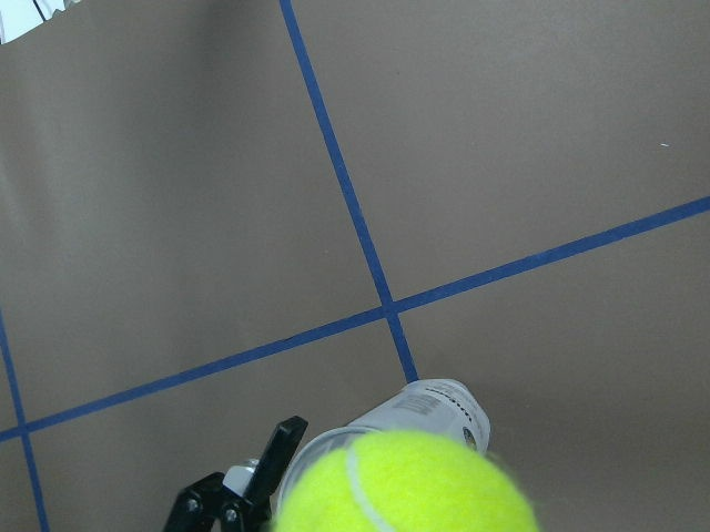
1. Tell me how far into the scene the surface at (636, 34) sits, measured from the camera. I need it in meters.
0.385m
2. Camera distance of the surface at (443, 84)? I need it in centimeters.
42.2cm
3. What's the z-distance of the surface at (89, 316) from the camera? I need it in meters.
0.503m
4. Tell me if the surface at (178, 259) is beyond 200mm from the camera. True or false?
true
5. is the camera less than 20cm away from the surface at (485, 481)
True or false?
true
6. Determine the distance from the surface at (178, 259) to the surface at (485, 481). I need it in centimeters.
41.0cm
